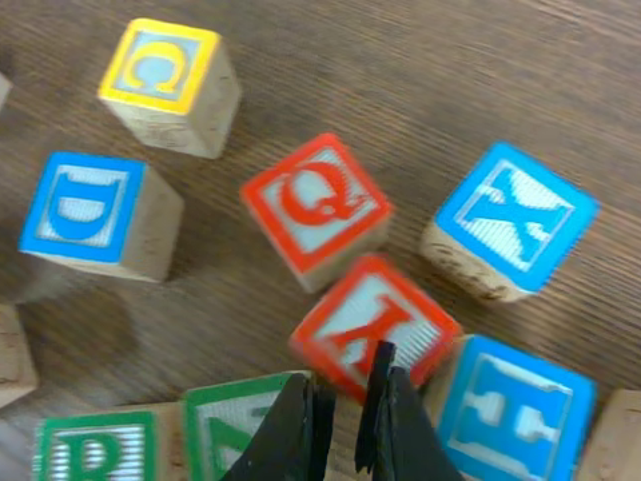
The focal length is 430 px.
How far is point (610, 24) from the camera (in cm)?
15.7
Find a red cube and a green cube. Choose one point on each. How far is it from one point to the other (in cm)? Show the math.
Red cube: pixel (371, 321), depth ≈ 10.5 cm
Green cube: pixel (233, 428), depth ≈ 10.1 cm
Difference in the image plane ≈ 4.1 cm
Depth difference = 10.5 - 10.1 = 0.4 cm
Straight-line distance = sqrt(difference in the image plane^2 + depth difference^2) = sqrt(4.1^2 + 0.4^2) = 4.1 cm
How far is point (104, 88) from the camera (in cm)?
13.0
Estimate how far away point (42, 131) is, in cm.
16.4
